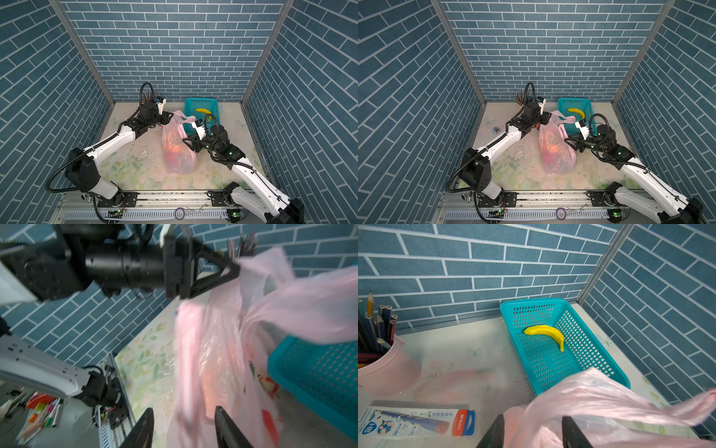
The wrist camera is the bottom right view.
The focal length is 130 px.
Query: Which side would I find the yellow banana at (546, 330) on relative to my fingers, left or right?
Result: Right
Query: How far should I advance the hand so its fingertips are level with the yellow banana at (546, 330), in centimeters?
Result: 38.5 cm
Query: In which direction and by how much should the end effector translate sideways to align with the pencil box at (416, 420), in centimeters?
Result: Left: 23.1 cm
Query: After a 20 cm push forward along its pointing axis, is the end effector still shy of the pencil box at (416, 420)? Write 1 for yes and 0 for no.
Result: 0
